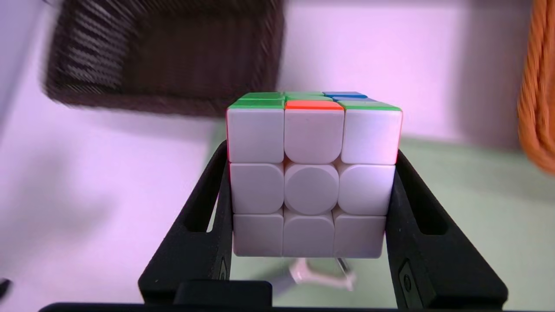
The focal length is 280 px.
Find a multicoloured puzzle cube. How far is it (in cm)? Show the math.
Position in the image: (311, 182)
Opposite edges: (230, 174), (393, 174)
Size in the image = 393 - 230 = 163 px
Real size ≈ 5.9 cm
Depth = focal length · real size / size in the image = 280 · 5.9 / 163 = 10.1 cm
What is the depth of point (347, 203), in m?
0.105
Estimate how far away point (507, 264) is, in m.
0.259
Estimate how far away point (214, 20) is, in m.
0.396
